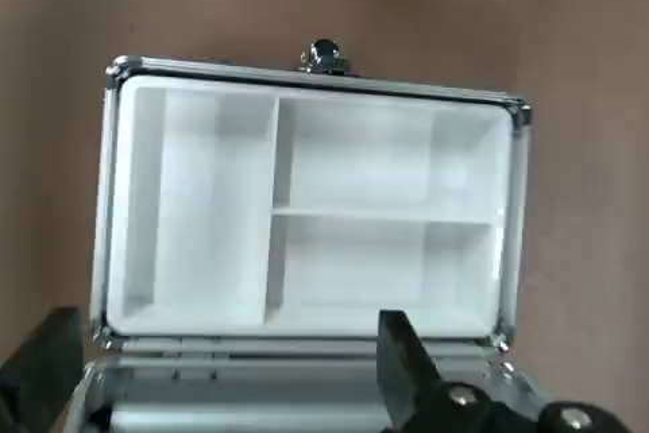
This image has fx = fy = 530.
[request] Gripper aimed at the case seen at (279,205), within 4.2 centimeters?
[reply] Yes.
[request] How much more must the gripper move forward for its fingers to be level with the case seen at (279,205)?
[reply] Close to 0.172 meters.
